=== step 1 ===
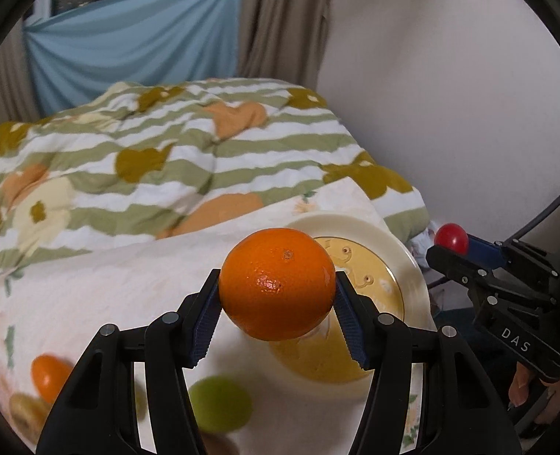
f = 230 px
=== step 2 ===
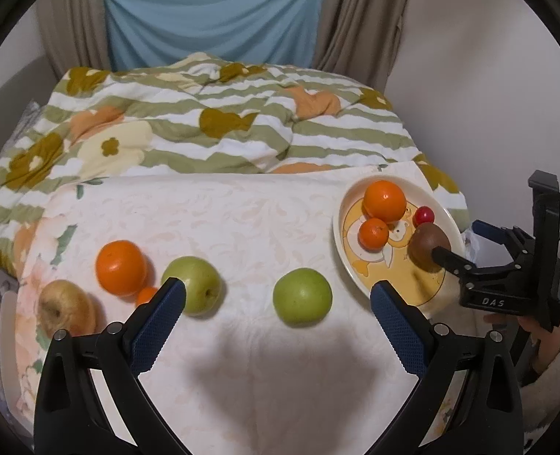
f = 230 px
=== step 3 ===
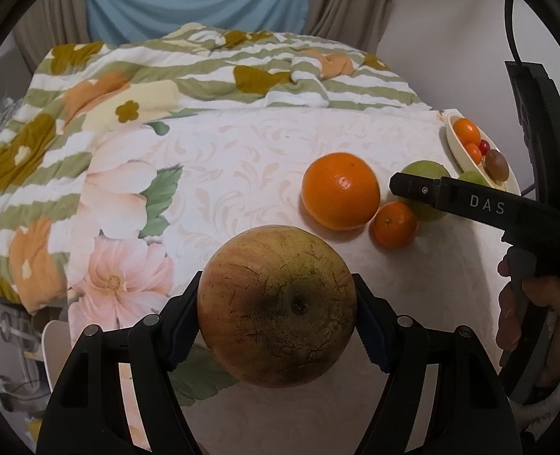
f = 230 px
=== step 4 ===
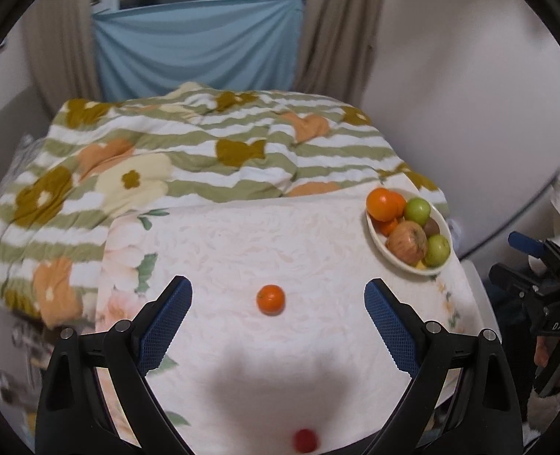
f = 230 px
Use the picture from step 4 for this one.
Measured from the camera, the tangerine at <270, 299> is 270 mm away.
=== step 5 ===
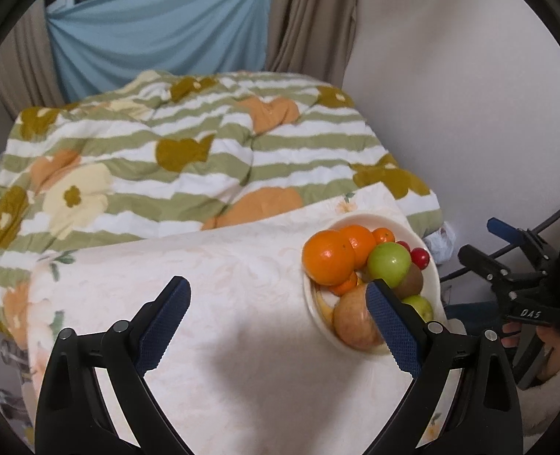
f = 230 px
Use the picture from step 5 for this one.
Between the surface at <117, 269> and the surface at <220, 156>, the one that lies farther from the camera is the surface at <220, 156>.
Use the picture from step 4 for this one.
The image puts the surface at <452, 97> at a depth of 625 mm.
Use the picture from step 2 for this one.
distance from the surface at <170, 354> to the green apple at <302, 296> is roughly 141 mm
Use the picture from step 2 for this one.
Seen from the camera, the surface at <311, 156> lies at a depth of 602 mm.
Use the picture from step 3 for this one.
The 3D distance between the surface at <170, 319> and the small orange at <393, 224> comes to 152 mm.
